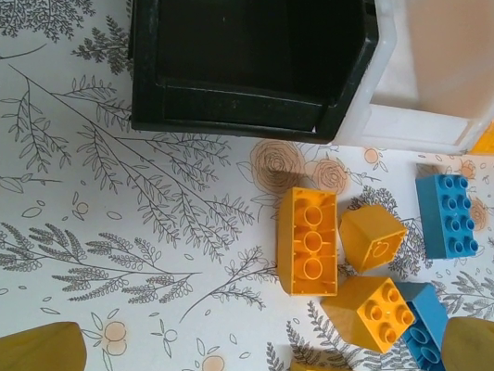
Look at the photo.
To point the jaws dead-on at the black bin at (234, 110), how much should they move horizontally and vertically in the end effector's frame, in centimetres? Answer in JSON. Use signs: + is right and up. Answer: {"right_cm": -1.4, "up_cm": 3.2}
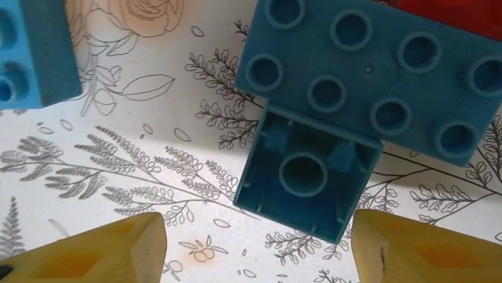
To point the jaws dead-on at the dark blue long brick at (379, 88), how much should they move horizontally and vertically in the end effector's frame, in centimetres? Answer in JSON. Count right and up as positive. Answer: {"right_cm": 2.9, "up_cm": 4.1}
